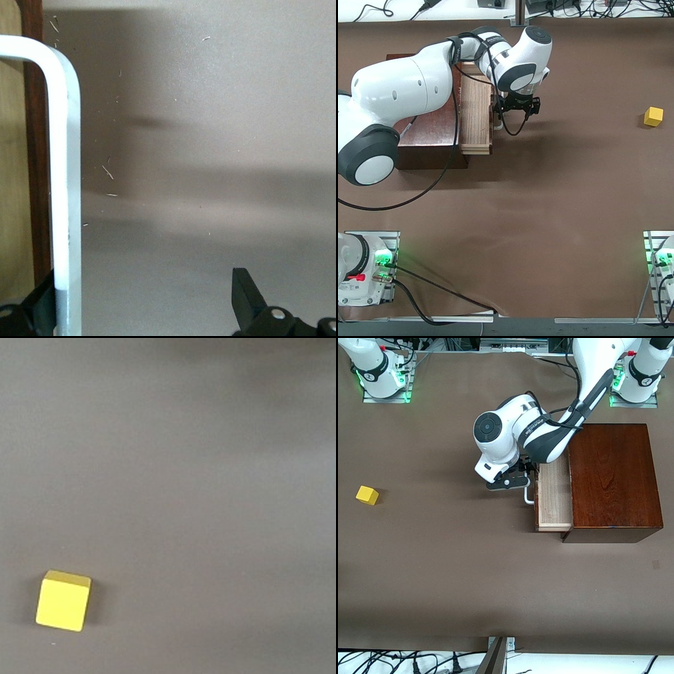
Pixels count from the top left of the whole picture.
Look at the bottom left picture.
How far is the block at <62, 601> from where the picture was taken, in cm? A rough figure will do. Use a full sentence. Seen from the camera, the block at <62, 601> lies at a depth of 52 centimetres.
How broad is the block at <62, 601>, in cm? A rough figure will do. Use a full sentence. To fit around the block at <62, 601>, the fingers should spread 5 centimetres.
